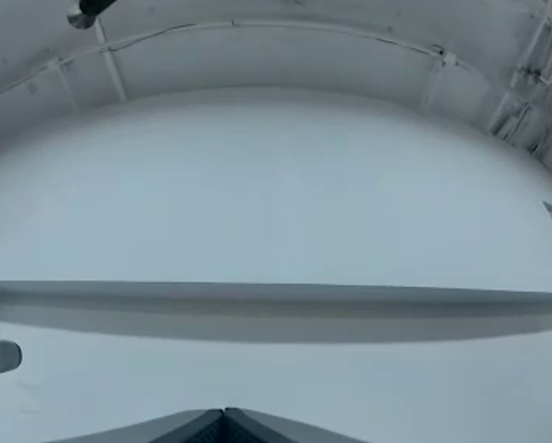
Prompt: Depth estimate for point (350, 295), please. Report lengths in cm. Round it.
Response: 79

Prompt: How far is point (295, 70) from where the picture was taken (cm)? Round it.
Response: 169

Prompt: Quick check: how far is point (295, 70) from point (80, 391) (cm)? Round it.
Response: 216

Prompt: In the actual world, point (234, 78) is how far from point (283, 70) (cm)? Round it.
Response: 34

